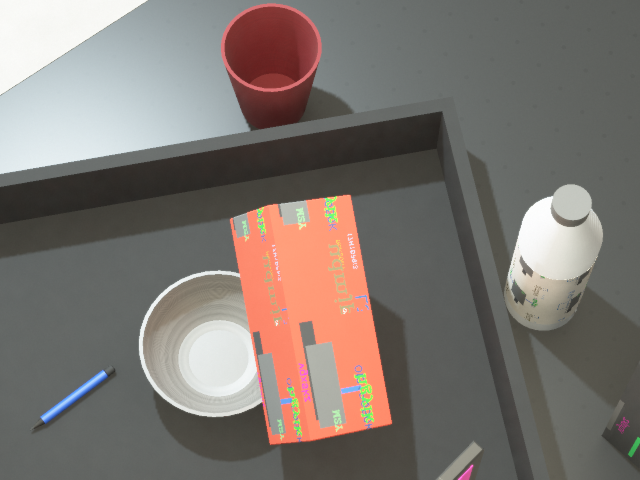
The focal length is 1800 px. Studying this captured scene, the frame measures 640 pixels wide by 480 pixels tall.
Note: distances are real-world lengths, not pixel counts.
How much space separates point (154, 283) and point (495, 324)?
0.30 m

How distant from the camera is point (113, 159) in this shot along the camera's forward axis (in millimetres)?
1505

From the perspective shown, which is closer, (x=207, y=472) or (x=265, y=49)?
(x=207, y=472)

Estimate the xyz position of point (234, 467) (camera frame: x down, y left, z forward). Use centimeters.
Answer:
(18.7, 7.0, 147.5)

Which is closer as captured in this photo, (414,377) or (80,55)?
(414,377)

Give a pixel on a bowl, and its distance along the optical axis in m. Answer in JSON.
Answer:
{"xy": [201, 346], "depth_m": 1.512}

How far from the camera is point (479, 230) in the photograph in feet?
4.86

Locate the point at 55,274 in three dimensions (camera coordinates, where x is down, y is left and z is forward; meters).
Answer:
(0.030, 0.227, 1.541)

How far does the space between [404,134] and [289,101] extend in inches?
4.10

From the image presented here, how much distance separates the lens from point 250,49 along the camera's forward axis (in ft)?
5.18

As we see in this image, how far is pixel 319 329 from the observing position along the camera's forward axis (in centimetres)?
140.6

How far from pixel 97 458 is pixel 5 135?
313 millimetres

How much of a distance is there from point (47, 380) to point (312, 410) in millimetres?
249

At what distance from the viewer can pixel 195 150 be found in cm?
150.9

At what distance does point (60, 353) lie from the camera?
59.57 inches

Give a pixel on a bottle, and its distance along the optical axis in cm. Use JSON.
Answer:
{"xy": [553, 259], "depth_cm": 139.9}

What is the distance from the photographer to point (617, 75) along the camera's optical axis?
64.00 inches

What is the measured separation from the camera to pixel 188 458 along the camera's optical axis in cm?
147.8
